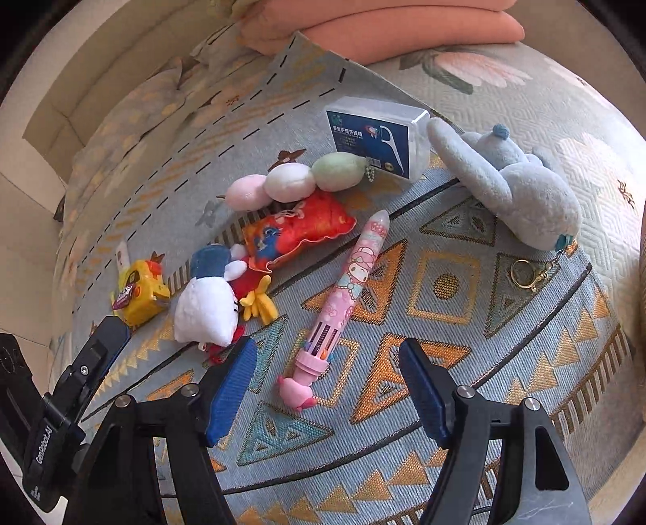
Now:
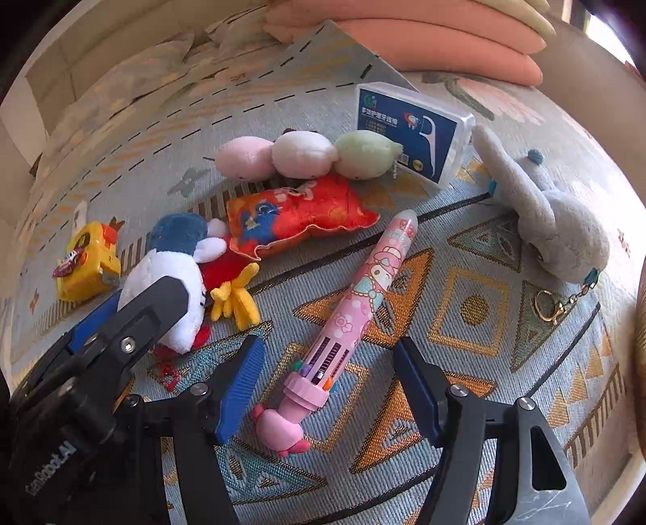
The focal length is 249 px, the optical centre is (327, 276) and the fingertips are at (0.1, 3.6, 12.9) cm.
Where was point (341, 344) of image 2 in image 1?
[330, 326]
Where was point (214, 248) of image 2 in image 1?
[237, 268]
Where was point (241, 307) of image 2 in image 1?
[263, 308]
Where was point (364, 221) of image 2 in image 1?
[346, 227]
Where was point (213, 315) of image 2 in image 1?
[245, 316]
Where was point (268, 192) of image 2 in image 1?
[271, 217]
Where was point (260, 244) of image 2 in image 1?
[269, 261]
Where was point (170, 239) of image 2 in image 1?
[205, 268]
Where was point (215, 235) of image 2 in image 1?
[237, 258]
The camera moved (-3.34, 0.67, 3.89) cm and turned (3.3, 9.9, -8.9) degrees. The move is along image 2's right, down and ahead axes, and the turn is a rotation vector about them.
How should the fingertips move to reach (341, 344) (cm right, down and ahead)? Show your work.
Same point in image 1: (330, 326)
Lens distortion: small
Without the rotation = (330, 326) rotated by (-3.3, -9.9, 8.9) degrees = (277, 338)
Disparity in x = 277 - 341 = -64 px
Pixels from centre = 277 - 327 = -50 px
Depth = (focal length × move right - pixels from centre × move ahead) / disparity = (249 × (-3.34) - (-50) × 3.89) / (-64) = (-831.66 - (-194.5)) / (-64) = -637.16 / (-64) = 10.0 cm
Right of the camera = (x - centre x) × depth / focal length = (341 - 327) × 10.0 / 249 = 0.6 cm
Down from the camera = (y - centre y) × depth / focal length = (344 - 276) × 10.0 / 249 = 2.7 cm
From the fingertips = (right, down, depth) - fingertips = (0.6, 2.7, 10.0) - (0.1, 3.6, 12.9) = (0.5, -0.9, -2.9) cm
Between the fingers? maybe
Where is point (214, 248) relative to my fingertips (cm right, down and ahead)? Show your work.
Same point in image 1: (237, 268)
Lens distortion: too large to triangulate
Depth ≈ 12.2 cm
Right of the camera ≈ -6.0 cm
Down from the camera ≈ -1.5 cm
From the fingertips = (right, down, depth) - fingertips = (-6.0, -1.5, 12.2) - (0.1, 3.6, 12.9) = (-6.1, -5.1, -0.7) cm
Between the fingers? no
